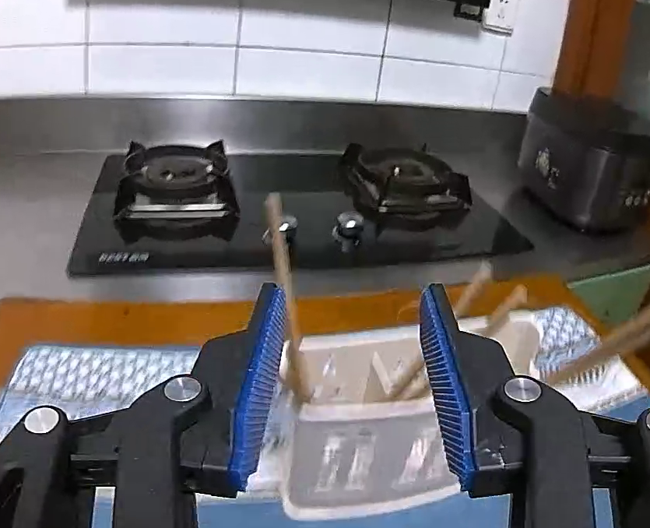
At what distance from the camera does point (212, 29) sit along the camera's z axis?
877mm

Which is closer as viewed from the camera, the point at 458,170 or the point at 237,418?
the point at 237,418

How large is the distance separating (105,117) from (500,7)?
94.8cm

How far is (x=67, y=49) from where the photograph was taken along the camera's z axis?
2.681 ft

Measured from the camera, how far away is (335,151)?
107.1cm

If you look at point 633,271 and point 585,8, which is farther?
point 585,8

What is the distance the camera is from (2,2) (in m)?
0.72

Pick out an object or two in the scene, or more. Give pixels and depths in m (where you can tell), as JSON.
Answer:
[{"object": "white utensil holder", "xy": [372, 421], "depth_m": 0.276}, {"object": "dark rice cooker", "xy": [590, 172], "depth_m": 0.785}, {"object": "gas hob", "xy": [293, 210]}]

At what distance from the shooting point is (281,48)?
3.069ft

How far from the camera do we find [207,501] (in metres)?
0.34

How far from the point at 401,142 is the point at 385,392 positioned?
2.809ft

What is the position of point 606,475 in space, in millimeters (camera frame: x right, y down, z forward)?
(46, 39, 67)

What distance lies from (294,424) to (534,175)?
0.83 metres

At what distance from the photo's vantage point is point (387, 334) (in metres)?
0.33

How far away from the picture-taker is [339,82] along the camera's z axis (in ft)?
3.32

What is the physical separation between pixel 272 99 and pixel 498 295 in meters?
0.63

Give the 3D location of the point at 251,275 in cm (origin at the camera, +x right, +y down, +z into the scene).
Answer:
(-9.9, 1.7, 65.1)

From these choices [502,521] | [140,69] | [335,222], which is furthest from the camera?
[140,69]
